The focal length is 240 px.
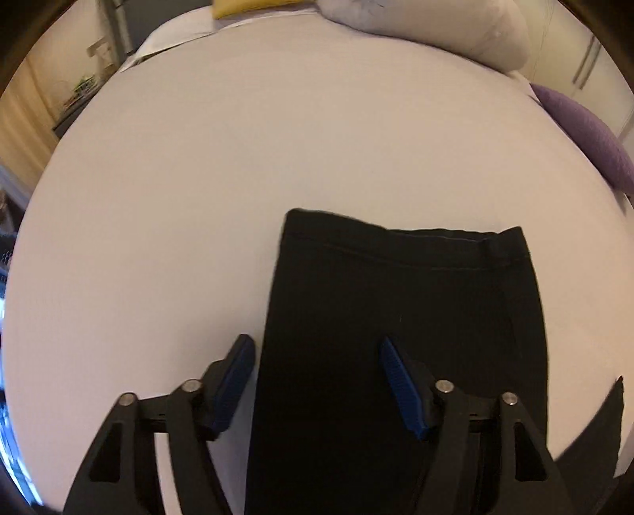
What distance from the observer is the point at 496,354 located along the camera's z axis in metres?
0.113

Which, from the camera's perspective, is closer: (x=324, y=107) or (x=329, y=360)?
(x=329, y=360)

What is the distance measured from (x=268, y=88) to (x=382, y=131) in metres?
0.125

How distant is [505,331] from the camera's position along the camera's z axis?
11.8cm

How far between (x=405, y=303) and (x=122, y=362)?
0.157m

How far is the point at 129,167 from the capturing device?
141 millimetres

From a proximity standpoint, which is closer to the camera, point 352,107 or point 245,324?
point 245,324

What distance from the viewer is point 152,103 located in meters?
0.185

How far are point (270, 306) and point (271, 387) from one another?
38mm

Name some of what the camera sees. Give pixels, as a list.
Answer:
- grey-white pillow [436,28]
- purple cushion [590,138]

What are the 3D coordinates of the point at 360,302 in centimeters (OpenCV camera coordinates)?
(1.9, 1.5, 11.7)

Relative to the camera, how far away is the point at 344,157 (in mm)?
144

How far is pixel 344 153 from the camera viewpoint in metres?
0.145

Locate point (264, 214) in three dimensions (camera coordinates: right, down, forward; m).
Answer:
(-0.031, -0.031, 0.125)

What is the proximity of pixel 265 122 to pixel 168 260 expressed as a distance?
4.88 inches

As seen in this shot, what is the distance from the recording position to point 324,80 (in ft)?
0.628

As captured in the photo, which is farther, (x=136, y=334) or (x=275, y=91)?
(x=275, y=91)

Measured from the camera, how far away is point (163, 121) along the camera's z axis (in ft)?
0.544
